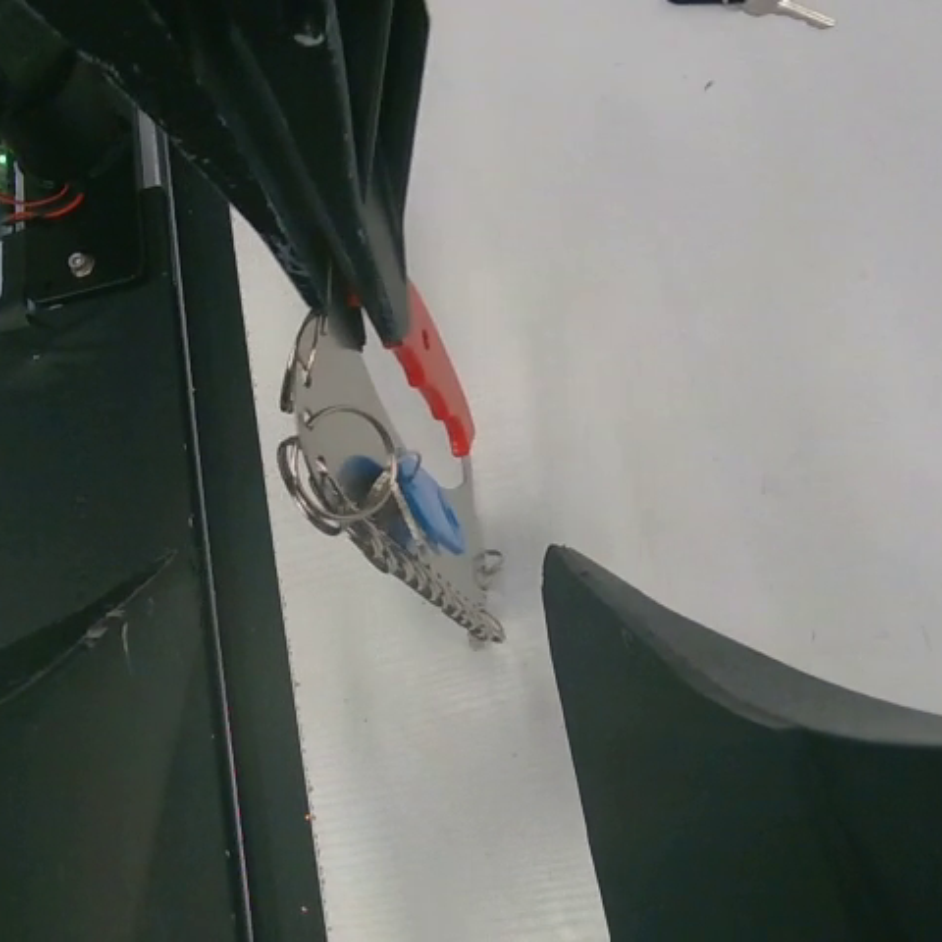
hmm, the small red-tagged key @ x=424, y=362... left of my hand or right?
Right.
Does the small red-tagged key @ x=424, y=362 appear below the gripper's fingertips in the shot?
No.
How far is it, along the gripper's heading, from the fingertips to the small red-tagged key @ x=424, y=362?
8.2 centimetres.
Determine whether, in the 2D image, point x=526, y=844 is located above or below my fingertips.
Below.
